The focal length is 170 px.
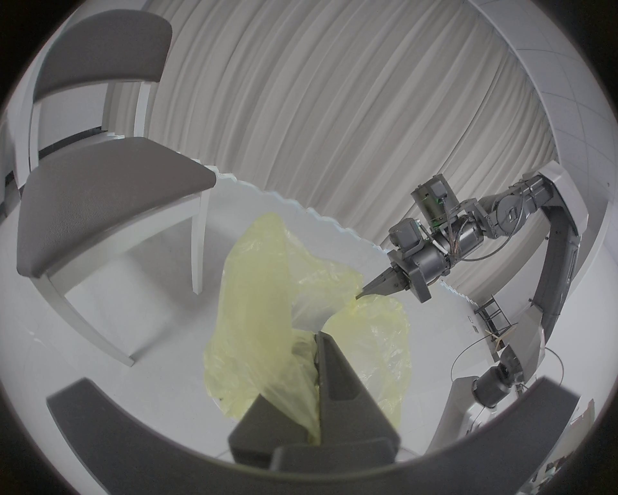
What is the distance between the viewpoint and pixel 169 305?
43.9cm

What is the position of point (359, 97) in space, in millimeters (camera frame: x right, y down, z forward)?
(346, -1053, 886)

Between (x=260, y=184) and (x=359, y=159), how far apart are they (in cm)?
81.1

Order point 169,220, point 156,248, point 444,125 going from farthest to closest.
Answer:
point 444,125 > point 156,248 > point 169,220

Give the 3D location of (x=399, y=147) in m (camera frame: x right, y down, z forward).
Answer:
(0.692, -0.777, 1.074)

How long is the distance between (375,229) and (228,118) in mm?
1591

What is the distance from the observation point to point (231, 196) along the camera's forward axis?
107.8cm

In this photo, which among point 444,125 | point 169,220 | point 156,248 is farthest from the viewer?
point 444,125

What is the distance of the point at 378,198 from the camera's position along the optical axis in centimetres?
134.0

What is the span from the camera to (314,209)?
1.441 metres

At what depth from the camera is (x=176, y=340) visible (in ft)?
1.248

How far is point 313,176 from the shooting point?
124.6cm

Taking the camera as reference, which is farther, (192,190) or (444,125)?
(444,125)

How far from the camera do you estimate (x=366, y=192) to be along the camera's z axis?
1316 mm

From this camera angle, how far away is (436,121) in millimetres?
905

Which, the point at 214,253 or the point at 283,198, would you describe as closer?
the point at 214,253

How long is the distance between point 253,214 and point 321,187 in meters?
0.594

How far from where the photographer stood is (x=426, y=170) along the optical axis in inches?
45.15

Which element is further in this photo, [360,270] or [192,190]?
[360,270]

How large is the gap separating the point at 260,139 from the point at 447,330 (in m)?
2.254

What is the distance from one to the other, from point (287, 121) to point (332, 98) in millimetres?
362

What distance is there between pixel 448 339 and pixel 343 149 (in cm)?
179.4

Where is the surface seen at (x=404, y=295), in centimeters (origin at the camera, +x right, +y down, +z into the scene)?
(77.8, 38.9, 122.9)
